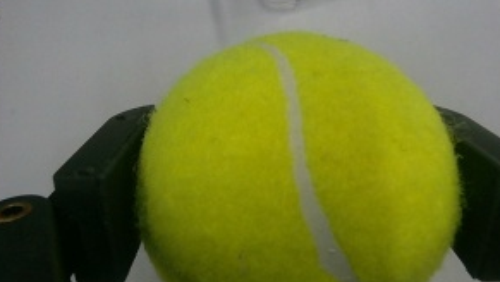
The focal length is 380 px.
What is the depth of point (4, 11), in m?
0.203
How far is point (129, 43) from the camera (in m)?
0.182
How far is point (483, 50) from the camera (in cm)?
15.4
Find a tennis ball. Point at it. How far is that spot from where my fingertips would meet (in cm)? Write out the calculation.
Where the fingertips would meet: at (286, 159), depth ≈ 11.2 cm
Tennis ball: at (299, 193), depth ≈ 6.3 cm
Forward = object depth − fingertip depth = 6.3 − 11.2 = -4.9 cm
Right of the fingertips ≈ -0.2 cm
Down from the fingertips ≈ 0.3 cm
Distance = √(forward² + right² + down²) = √((-4.9)² + (-0.2)² + 0.3²) = 4.9 cm
